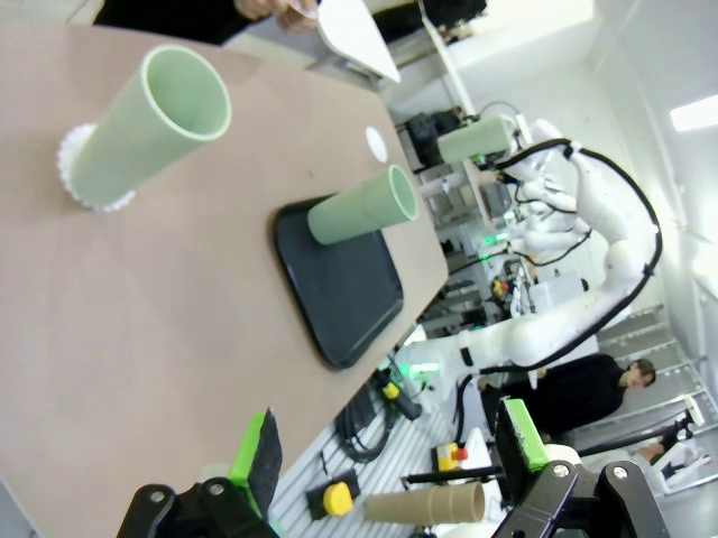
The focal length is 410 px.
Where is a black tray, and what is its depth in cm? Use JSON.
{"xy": [344, 283], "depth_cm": 69.5}
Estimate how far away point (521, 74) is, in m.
3.96
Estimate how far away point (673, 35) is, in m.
2.12
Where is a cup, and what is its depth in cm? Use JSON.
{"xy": [383, 202], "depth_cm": 56.4}
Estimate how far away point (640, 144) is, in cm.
358.6
